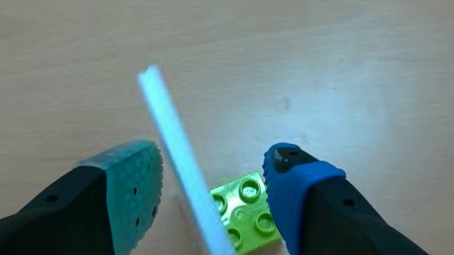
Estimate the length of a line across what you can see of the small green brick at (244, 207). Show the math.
True size ~ 3.2 cm
Edges: (233, 180), (261, 247)
Size in pixels = sqrt((261 - 233)**2 + (247 - 180)**2) = 73 px
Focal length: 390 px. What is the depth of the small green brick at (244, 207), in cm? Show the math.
Depth = focal length * true size / size in pixels = 390 * 3.2 / 73 = 17.1 cm
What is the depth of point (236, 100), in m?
0.217
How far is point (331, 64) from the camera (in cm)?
22.7
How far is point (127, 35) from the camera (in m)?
0.234
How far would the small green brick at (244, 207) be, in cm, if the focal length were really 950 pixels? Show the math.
Depth = focal length * true size / size in pixels = 950 * 3.2 / 73 = 41.6 cm
